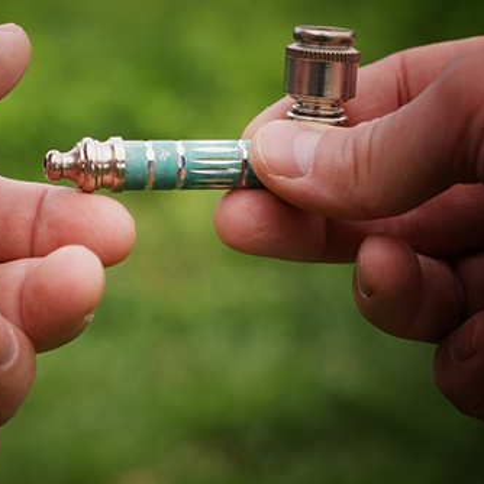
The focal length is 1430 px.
Give your best guess for how wide the metal screw cap near (320, 73) is. Tell me briefly.

Looks like 1.6 cm.

Distance from the ridged metal tube near (154, 164) to the metal screw cap near (320, 73)? Tell me briefly.

~4.4 cm

Set the gripper width for the ridged metal tube near (154, 164): how wide is it? Tell me briefly.

Looks like 1.0 cm.

